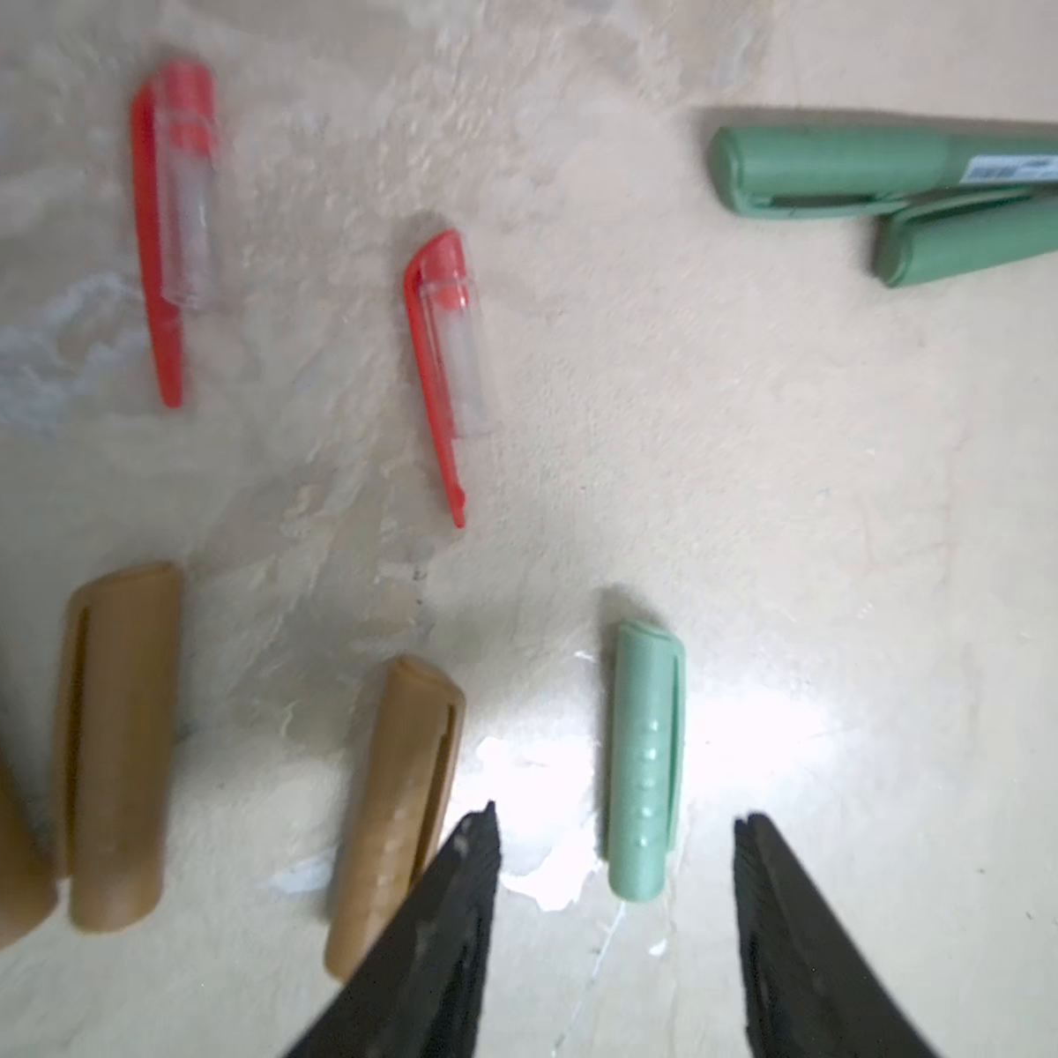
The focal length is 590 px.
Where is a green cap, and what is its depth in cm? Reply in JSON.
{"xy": [645, 773], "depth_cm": 12.9}
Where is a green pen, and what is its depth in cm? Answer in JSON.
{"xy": [786, 170], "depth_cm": 12.6}
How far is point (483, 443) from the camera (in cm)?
12.3
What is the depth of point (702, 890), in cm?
15.0
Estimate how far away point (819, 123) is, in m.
0.14
